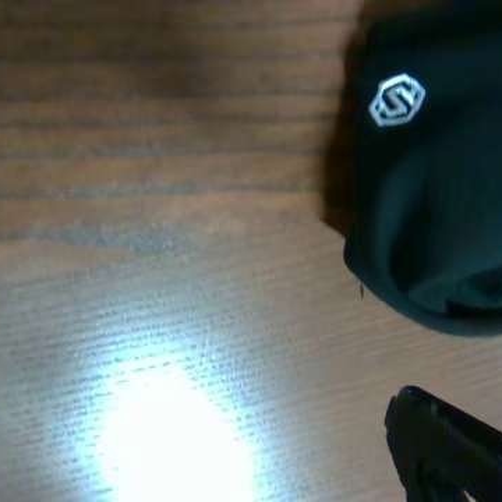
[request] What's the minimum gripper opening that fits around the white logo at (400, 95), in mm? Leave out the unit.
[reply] 15
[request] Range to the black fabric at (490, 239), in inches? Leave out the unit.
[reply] 5.9
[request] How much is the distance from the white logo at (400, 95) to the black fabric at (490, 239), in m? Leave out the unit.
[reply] 0.059
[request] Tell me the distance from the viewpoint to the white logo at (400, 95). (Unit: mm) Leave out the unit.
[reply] 163
